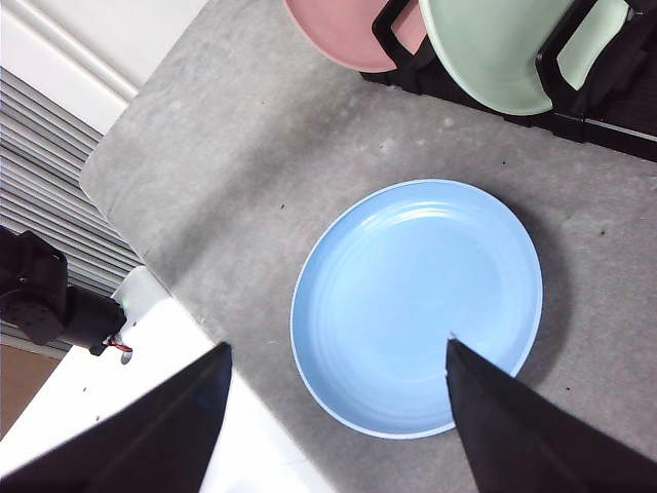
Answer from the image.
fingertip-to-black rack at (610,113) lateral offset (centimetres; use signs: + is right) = +19.6
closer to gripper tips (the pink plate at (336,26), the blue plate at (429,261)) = blue plate
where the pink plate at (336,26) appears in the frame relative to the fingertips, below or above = above
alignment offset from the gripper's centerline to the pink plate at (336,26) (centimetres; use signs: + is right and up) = -0.1, +10.6
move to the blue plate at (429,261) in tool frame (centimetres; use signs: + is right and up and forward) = +7.3, -7.2, +23.2
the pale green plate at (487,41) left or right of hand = right
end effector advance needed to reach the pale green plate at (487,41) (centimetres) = 24.6
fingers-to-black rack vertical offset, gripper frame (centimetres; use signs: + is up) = +4.0
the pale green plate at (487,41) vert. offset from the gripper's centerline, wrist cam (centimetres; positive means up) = +8.7
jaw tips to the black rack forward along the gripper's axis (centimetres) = 24.0
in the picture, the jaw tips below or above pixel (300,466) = above
